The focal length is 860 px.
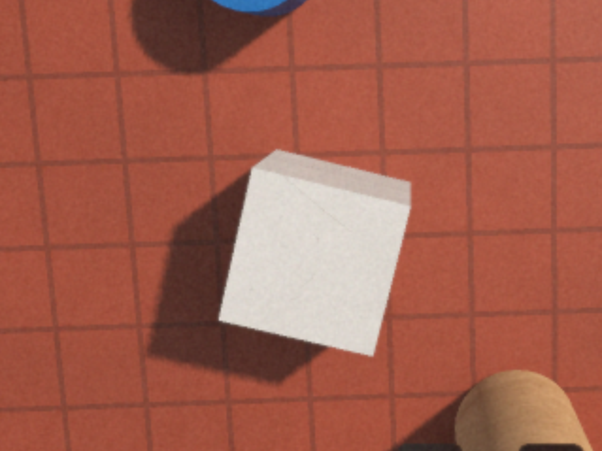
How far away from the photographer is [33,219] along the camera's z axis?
18.4 centimetres

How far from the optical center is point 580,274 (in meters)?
0.172

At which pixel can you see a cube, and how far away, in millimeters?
(316, 251), 149 millimeters

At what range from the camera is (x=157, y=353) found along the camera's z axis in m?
0.186

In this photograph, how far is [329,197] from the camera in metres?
0.147
